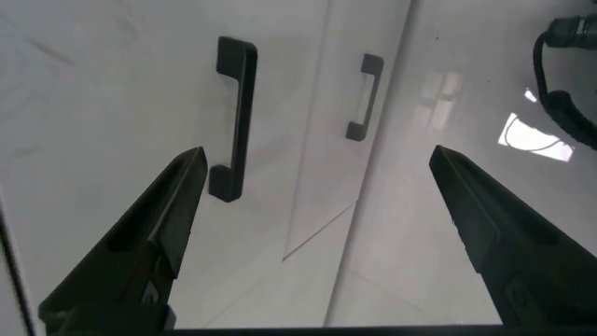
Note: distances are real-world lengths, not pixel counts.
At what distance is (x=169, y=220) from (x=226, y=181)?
115mm

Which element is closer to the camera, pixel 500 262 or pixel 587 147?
pixel 500 262

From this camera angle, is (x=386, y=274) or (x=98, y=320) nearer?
(x=98, y=320)

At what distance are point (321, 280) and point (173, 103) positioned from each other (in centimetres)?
38.9

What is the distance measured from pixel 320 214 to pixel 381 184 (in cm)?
24.0

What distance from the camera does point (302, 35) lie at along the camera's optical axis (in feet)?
0.783

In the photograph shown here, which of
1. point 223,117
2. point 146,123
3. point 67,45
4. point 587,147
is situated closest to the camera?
point 67,45

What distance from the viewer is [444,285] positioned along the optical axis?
555 millimetres

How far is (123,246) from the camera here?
0.275 ft

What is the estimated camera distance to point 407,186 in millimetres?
552

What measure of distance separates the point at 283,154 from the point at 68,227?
0.166m

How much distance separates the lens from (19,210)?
0.133 m

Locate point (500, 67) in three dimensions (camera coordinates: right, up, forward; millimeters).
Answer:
(299, 154, 437)

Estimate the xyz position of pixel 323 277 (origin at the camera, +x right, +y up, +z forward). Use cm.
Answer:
(4.2, -16.7, 48.1)

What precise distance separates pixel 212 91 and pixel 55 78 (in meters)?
0.081

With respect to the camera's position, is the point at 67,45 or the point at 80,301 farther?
the point at 67,45

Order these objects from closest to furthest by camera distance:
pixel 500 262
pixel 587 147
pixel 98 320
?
pixel 98 320, pixel 500 262, pixel 587 147

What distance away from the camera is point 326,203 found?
38.8cm

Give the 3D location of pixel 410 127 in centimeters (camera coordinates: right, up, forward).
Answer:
(19.9, 7.9, 52.6)

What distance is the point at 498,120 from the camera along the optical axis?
1.481 feet

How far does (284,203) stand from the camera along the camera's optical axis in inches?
12.00

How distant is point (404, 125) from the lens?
53.3 cm

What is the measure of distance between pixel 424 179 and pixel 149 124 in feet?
1.573
